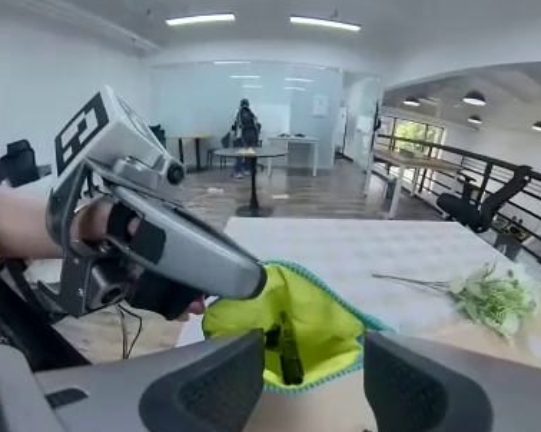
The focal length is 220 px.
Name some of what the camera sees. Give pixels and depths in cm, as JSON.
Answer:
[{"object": "pencil pouch", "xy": [306, 335], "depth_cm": 11.5}]

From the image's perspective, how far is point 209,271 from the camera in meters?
0.115

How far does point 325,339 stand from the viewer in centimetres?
11.2

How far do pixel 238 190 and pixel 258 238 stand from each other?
303.8 centimetres

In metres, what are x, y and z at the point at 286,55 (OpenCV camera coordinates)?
(0.228, -3.430, 4.058)

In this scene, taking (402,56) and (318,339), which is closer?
(318,339)

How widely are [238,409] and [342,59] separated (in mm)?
5575

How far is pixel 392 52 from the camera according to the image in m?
3.849

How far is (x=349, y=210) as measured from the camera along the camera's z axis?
9.423ft

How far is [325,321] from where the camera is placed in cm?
11.5

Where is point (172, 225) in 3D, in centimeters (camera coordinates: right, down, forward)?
(-5.3, 0.5, 11.6)

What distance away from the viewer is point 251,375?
0.091 metres

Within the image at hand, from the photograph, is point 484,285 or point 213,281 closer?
point 213,281

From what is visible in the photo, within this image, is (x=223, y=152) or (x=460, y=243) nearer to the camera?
(x=460, y=243)

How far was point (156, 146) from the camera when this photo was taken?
0.167m

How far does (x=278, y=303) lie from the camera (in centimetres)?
12.4

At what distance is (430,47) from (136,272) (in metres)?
4.838

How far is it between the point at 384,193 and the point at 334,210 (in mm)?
1350
